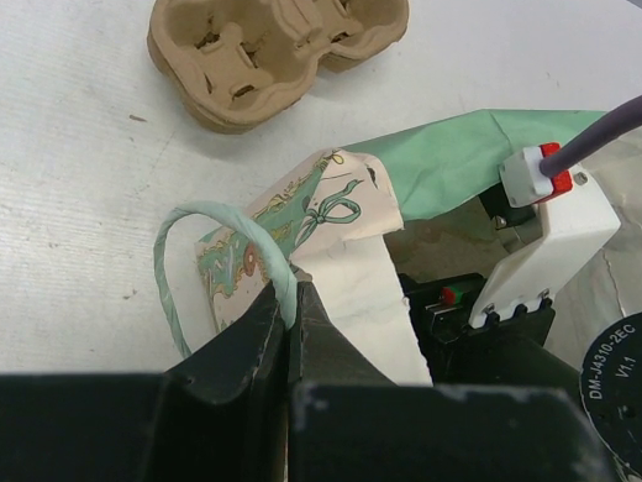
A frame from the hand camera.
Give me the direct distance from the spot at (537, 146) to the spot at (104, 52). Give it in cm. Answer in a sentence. It's about 31 cm.
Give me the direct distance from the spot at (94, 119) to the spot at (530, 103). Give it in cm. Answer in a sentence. It's about 45 cm.
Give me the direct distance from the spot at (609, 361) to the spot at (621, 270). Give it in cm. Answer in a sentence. It's about 11 cm.
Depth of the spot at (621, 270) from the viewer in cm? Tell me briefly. Roughly 23 cm from the viewpoint.
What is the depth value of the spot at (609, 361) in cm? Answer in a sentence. The spot at (609, 361) sits about 14 cm away.
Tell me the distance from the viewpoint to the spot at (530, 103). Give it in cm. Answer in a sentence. Its depth is about 55 cm.
